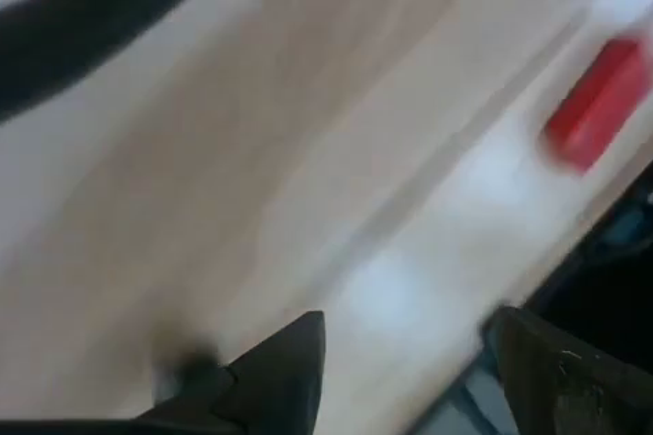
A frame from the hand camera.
From the hand's current position, the red block at <609, 91> is to the right.
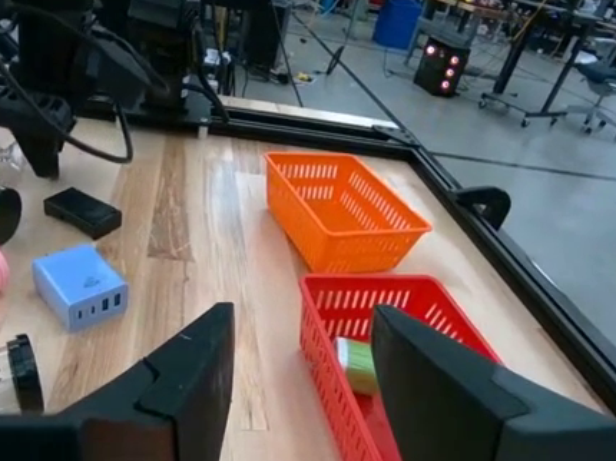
From the hand's current position, the red basket at <343, 297> is to the right.
